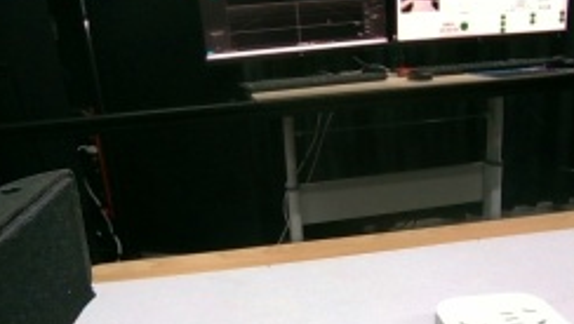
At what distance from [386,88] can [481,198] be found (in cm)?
94.5

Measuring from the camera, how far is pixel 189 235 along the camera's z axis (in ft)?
7.076

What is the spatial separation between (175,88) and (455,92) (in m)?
1.157

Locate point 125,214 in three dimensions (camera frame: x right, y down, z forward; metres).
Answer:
(-0.675, 0.224, 2.147)

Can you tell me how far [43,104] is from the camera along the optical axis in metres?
1.444

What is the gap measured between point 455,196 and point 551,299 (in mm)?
1703

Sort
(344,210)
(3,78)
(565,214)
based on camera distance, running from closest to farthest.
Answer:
(565,214) → (3,78) → (344,210)

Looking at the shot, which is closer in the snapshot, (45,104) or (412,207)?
(45,104)

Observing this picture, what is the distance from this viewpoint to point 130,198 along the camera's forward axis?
2.134m

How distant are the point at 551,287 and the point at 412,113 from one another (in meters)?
1.970

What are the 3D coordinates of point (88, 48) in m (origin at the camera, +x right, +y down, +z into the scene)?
(-0.775, -0.442, 2.058)

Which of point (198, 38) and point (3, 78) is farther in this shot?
point (198, 38)

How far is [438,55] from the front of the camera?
1.983m

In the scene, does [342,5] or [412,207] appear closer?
[342,5]

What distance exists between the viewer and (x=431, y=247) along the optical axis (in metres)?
0.492

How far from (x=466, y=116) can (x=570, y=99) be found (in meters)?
0.568

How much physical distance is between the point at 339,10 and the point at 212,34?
43.2 cm

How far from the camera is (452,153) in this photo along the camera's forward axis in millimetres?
2335

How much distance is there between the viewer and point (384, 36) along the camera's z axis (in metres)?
1.805

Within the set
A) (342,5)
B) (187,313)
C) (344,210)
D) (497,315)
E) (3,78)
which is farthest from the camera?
(344,210)

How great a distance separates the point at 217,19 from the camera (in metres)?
1.698

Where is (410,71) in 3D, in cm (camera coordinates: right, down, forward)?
(39.1, -28.3, 163.7)

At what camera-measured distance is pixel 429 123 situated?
7.544 feet
